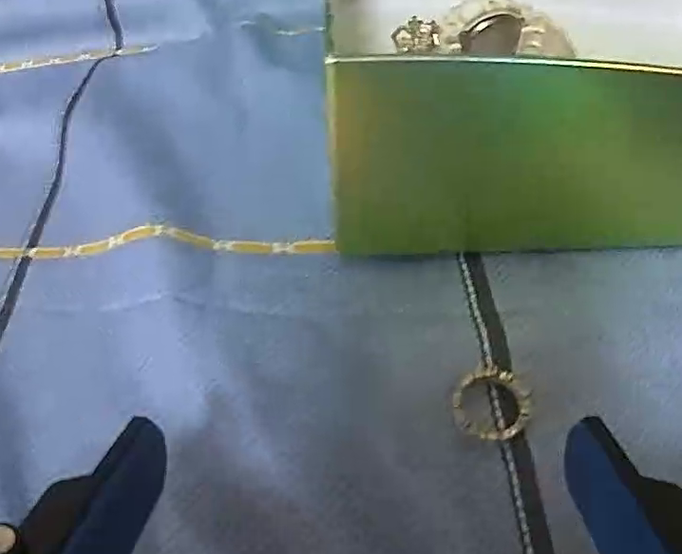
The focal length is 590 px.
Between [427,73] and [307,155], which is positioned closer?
[427,73]

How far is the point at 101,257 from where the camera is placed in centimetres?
19.7

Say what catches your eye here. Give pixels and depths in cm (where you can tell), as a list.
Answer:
- green box (601,157): 15.6 cm
- small gold ring (492,406)

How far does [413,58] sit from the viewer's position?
134 mm

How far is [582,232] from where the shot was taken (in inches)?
7.13

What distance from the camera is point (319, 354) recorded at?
0.554ft

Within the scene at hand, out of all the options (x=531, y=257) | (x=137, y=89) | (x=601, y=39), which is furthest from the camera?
(x=601, y=39)

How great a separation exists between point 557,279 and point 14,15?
0.32 meters

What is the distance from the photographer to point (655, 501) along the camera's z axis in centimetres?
7.9

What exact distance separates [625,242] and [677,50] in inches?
7.38

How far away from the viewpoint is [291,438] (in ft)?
0.49

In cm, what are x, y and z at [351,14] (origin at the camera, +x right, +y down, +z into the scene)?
(0.5, -14.4, 29.9)

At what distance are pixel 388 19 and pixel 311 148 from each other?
0.407 feet

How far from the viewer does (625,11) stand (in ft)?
1.00

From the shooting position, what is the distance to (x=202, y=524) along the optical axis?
5.33 inches

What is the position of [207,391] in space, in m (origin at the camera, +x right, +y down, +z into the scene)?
(-0.038, 0.032, 0.160)

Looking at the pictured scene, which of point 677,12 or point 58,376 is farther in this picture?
point 677,12

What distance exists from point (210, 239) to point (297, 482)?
0.09 meters
